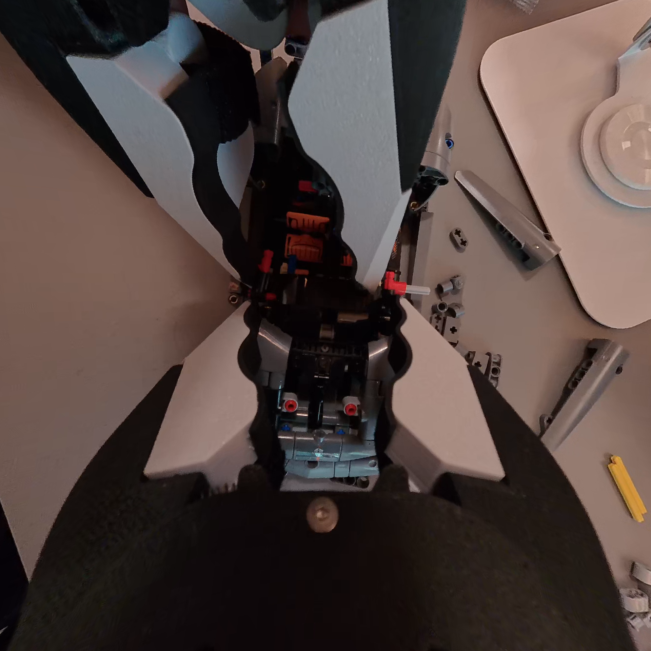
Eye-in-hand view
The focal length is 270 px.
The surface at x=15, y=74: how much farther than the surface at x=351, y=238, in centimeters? 8.0 cm
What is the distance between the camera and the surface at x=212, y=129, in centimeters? 8.7 cm
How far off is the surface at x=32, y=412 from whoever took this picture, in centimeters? 16.3 cm
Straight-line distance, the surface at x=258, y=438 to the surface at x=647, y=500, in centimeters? 27.7 cm
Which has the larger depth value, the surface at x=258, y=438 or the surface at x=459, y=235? the surface at x=459, y=235
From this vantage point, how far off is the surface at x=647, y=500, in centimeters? 18.5 cm
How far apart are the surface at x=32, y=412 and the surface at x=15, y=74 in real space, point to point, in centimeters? 21.7 cm
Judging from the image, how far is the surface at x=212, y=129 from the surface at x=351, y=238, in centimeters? 5.6 cm
